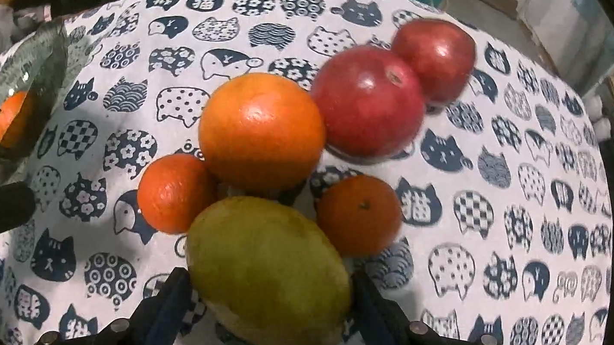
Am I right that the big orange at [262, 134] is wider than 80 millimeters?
No
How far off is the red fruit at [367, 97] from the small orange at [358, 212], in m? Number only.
0.057
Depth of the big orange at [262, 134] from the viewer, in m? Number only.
0.113
